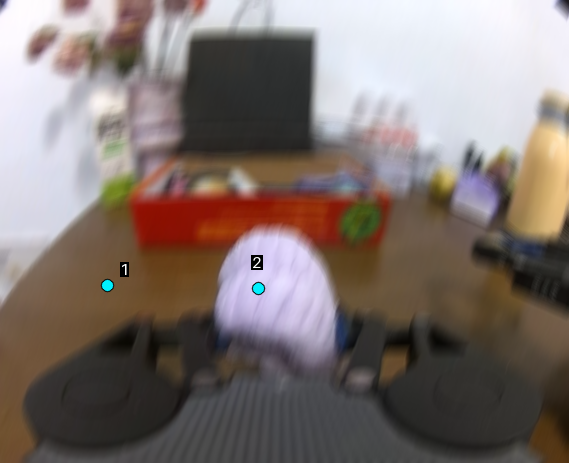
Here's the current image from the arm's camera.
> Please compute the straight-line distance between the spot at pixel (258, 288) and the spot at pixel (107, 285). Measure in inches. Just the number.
9.3
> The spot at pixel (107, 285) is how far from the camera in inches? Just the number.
9.6
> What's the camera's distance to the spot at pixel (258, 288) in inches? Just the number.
4.0
